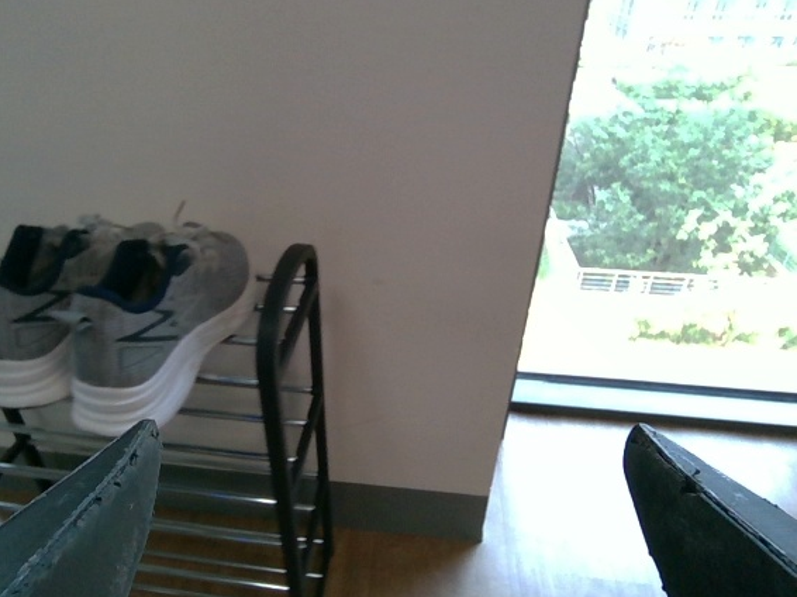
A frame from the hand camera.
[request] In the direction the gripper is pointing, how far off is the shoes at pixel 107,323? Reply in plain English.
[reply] The forward distance from the fingertips along the tool axis to the shoes at pixel 107,323 is 9.4 inches.
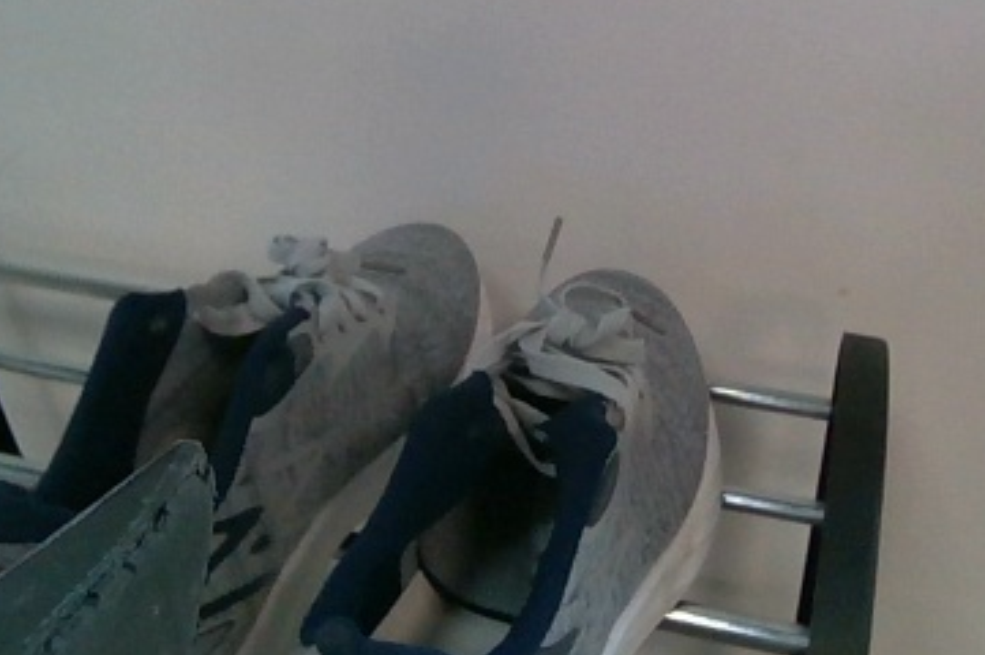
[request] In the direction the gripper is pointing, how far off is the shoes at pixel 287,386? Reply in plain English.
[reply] The forward distance from the fingertips along the tool axis to the shoes at pixel 287,386 is 7.1 inches.
